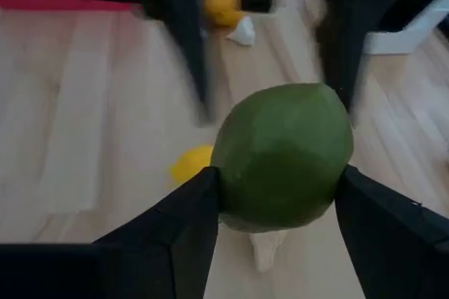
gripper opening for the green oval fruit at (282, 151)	1.6 inches
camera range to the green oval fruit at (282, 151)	3.5 inches
